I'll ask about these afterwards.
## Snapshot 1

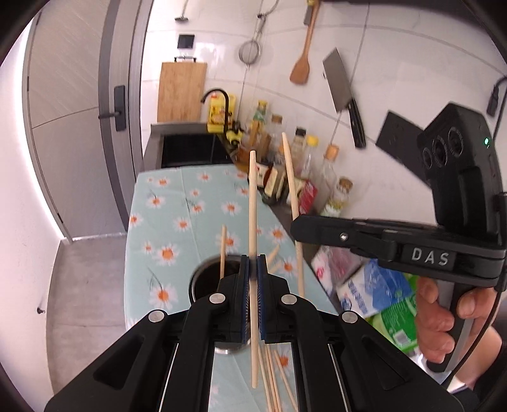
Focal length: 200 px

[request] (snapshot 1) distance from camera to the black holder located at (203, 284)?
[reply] 235 mm
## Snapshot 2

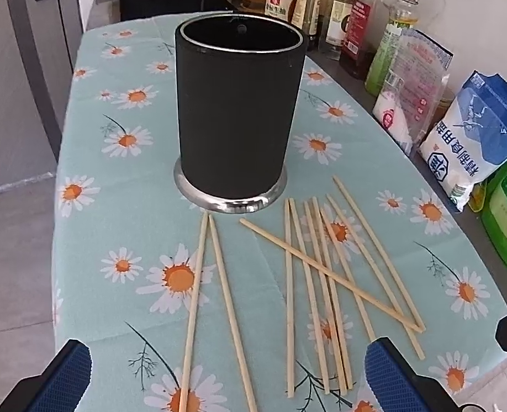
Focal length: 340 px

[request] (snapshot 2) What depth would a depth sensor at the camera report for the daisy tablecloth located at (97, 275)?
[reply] 271 mm
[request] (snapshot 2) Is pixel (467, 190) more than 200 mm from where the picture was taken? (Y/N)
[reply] Y
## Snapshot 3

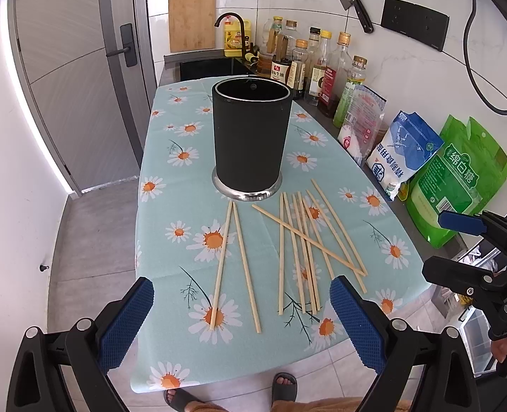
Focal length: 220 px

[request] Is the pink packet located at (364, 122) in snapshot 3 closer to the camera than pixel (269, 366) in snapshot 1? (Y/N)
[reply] N
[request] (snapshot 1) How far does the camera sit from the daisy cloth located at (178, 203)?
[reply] 555 mm
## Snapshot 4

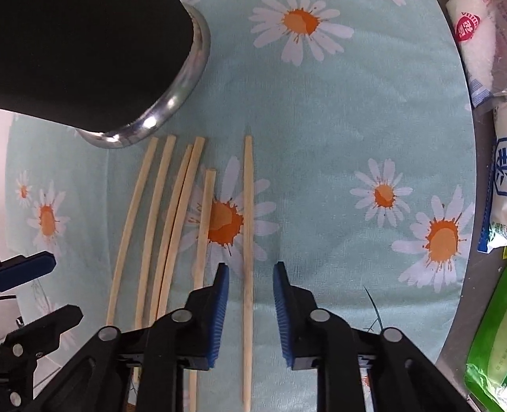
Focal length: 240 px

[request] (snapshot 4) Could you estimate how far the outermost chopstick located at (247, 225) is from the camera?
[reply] 130 mm
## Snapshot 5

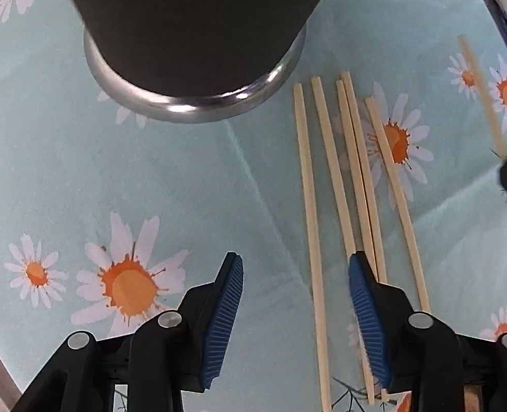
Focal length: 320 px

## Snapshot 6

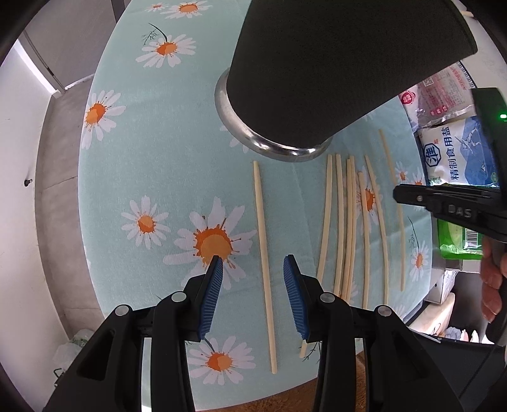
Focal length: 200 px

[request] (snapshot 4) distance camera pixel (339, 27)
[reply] 115 mm
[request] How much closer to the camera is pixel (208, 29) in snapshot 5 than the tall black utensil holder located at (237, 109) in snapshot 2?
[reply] 177 mm
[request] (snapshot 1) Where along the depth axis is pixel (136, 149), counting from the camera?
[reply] 1018 mm
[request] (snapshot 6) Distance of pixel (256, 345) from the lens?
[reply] 141 mm
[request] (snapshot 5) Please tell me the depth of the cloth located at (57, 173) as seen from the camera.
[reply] 133 mm
